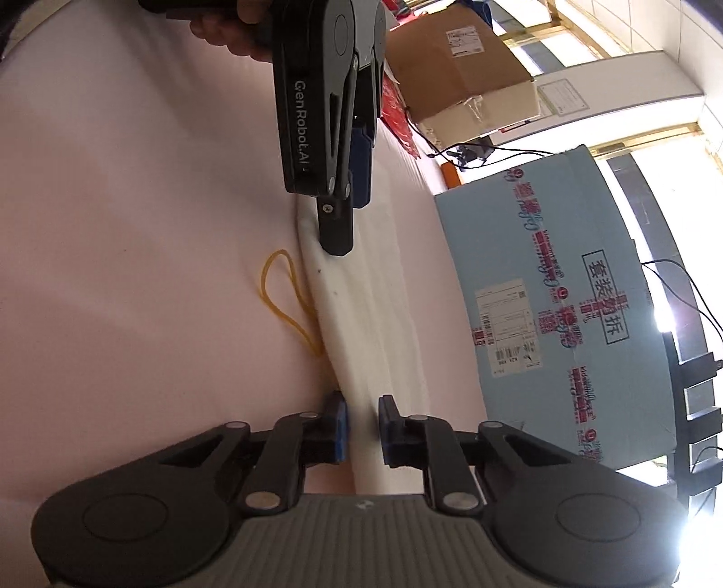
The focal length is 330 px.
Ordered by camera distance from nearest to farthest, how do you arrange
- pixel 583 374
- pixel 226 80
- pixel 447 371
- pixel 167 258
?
pixel 167 258 < pixel 226 80 < pixel 447 371 < pixel 583 374

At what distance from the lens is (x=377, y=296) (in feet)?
0.725

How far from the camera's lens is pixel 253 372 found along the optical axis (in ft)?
0.417

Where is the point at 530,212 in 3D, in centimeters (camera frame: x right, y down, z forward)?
(25.1, -16.2, 44.0)

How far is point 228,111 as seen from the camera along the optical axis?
0.480 ft

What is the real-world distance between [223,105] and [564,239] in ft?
1.484

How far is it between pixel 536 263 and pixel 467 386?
0.669ft

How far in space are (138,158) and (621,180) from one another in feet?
11.656

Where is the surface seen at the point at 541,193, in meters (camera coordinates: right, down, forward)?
(0.270, -0.192, 0.432)

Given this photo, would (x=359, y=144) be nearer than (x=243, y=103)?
No

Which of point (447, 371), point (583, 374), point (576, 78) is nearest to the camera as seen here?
point (447, 371)

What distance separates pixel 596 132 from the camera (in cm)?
156.2

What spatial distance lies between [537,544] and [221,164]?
0.566 feet

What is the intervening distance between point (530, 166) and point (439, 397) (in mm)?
394

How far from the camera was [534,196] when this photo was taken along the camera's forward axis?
43.7cm

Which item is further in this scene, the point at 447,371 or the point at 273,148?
the point at 447,371

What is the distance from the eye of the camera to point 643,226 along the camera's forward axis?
2.165m

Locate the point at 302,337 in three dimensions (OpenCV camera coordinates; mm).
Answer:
(-28, 8, 158)

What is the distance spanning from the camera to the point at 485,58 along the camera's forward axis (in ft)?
1.764

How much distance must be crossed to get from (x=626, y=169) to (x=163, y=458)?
3668 millimetres

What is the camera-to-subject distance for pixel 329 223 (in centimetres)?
17.1

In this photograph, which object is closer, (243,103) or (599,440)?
(243,103)

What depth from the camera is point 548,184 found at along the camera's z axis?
427 millimetres
